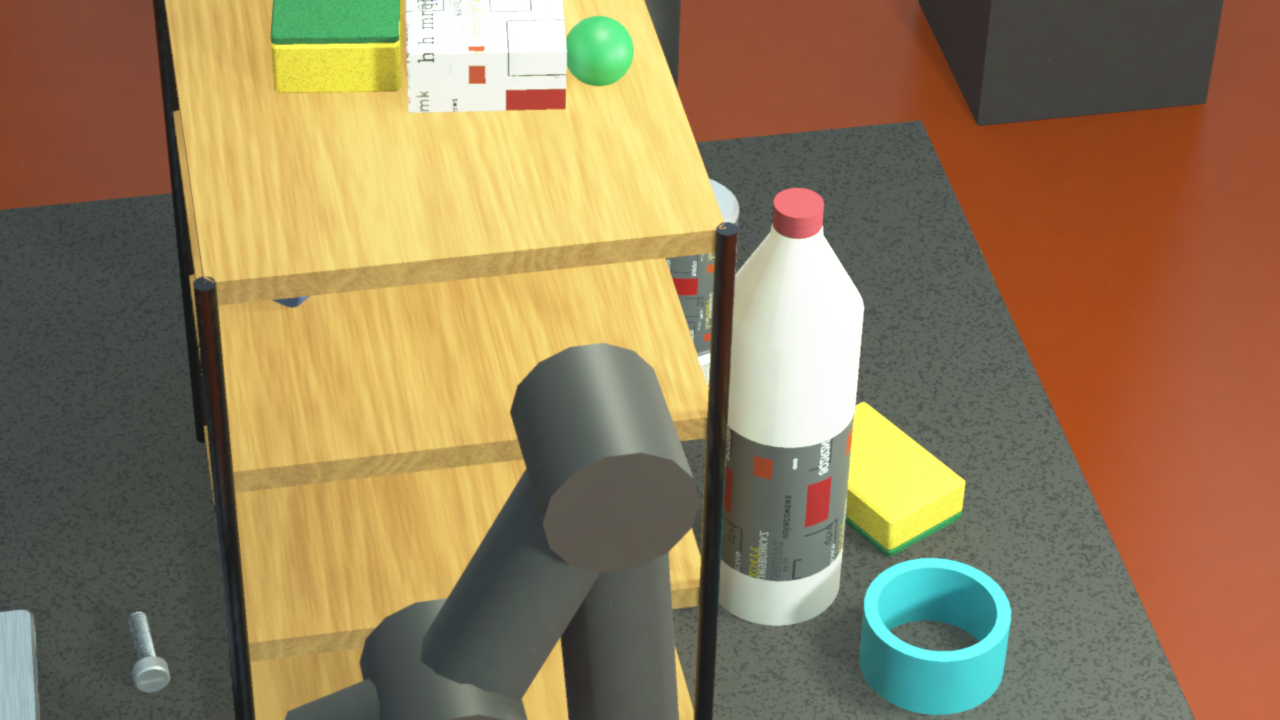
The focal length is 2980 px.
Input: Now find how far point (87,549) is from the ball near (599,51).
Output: 0.56 m.
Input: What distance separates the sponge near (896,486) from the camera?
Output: 2.00 m.
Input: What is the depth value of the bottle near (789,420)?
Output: 1.83 m.
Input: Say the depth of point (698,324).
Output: 2.08 m.
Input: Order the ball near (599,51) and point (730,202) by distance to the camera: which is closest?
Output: The ball near (599,51).
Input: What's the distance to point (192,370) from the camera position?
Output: 2.03 m.
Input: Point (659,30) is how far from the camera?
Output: 2.08 m.
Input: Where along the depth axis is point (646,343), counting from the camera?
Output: 1.73 m.
